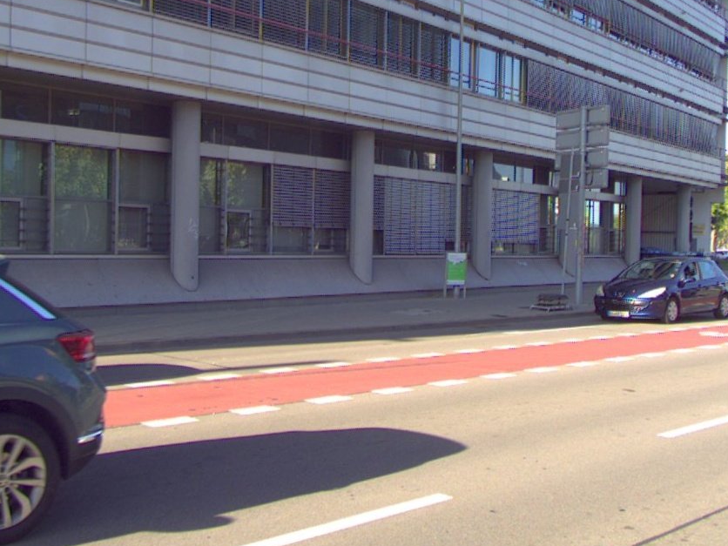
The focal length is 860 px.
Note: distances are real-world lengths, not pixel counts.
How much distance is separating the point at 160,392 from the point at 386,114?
47.1 feet

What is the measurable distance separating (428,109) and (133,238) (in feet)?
30.8

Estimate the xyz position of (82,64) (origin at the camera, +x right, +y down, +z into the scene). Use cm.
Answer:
(-521, -372, 1546)

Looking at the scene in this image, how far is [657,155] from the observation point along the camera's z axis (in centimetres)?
3635

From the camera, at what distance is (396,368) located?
1136cm

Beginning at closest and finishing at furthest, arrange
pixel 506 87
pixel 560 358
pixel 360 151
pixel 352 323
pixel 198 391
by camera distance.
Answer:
pixel 198 391 → pixel 560 358 → pixel 352 323 → pixel 360 151 → pixel 506 87

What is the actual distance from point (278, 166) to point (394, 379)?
11.4 meters

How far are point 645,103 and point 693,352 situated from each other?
23.6m

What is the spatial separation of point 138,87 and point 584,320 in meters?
10.8

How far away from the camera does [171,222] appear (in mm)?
18439

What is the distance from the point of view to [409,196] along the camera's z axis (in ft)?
82.8

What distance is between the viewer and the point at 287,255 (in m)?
21.3

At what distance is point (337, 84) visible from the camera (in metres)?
20.7

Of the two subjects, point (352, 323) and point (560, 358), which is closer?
point (560, 358)

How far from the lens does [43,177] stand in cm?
1647

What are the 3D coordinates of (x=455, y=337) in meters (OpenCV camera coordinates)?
(1.59, 1.10, 15.70)

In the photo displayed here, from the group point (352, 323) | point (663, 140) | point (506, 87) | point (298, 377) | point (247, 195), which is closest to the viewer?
point (298, 377)

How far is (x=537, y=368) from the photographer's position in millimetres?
11695

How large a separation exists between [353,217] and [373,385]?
13061mm

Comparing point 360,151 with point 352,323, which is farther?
point 360,151

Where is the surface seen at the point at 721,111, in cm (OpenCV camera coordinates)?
(1696, -749, 4299)

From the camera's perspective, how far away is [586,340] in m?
15.7

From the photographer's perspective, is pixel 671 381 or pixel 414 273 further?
pixel 414 273
